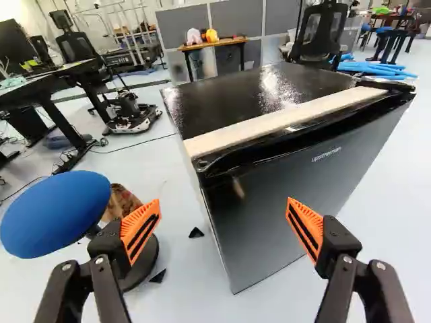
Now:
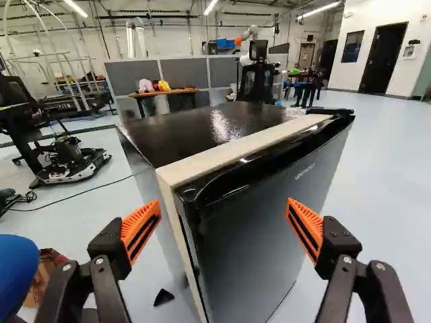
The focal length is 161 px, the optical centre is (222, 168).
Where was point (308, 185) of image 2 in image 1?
[330, 167]
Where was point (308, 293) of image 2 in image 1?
hidden
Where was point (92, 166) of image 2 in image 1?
[147, 121]
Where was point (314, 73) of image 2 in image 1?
[409, 15]
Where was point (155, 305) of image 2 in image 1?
[190, 237]
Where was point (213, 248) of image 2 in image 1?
[221, 206]
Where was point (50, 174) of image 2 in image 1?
[117, 125]
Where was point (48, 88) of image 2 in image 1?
[108, 41]
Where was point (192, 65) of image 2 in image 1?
[245, 7]
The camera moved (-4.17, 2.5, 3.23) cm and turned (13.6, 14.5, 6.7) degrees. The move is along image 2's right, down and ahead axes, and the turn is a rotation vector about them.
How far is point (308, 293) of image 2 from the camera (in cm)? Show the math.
Match in image 1: hidden, so can't triangulate
Depth ≈ 73.3 cm
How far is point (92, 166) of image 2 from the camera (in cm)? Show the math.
Match in image 1: (147, 121)
Lens distortion: small
Without the rotation = (147, 121) rotated by (-13.6, -14.5, -6.7) degrees = (90, 169)
Parallax in y = 169 − 166 = 3 px, too small to triangulate
Depth ≈ 174.7 cm
